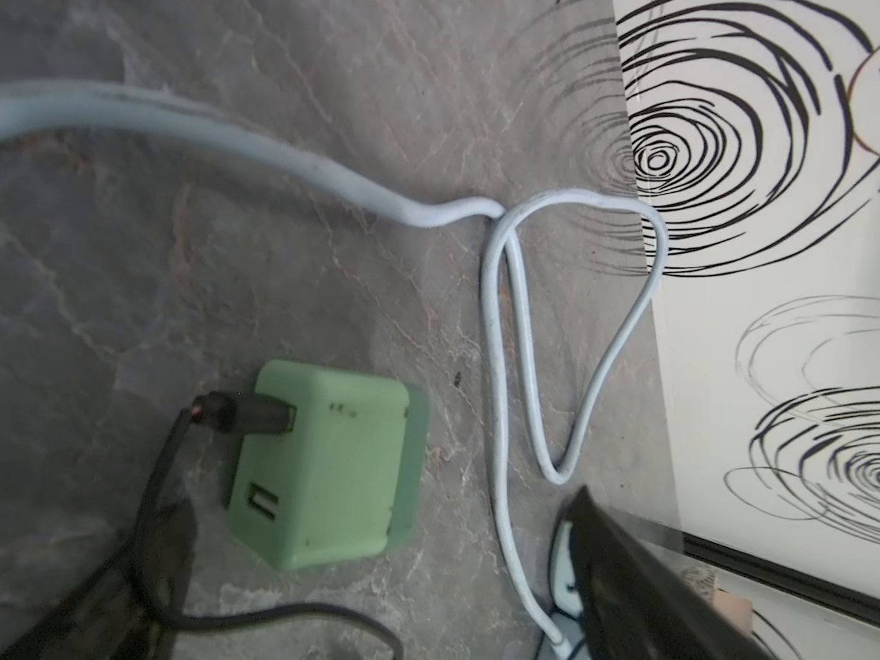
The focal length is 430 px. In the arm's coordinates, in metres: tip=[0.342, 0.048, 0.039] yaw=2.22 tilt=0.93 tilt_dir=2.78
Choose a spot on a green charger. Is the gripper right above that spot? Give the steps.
Green charger: pixel (326, 481)
Where the gripper would land: (337, 500)
Gap right in the image ≈ -0.004 m
Gap up in the image ≈ 0.005 m
Image right, in the arm's axes = (cos(yaw), sin(yaw)) = (cos(2.22), sin(2.22)) = (-0.605, 0.797)
Image up, in the arm's axes = (-sin(yaw), cos(yaw)) = (-0.797, -0.605)
Move = gap right · image right + gap up · image up = -0.004 · (-0.605, 0.797) + 0.005 · (-0.797, -0.605) = (-0.002, -0.006) m
Goal = tip + move = (0.342, 0.048) + (-0.002, -0.006) = (0.340, 0.042) m
Distance to move = √((-0.002)² + (-0.006)²) = 0.006 m
Lined up (within 0.02 m)? 0.006 < 0.02, so yes
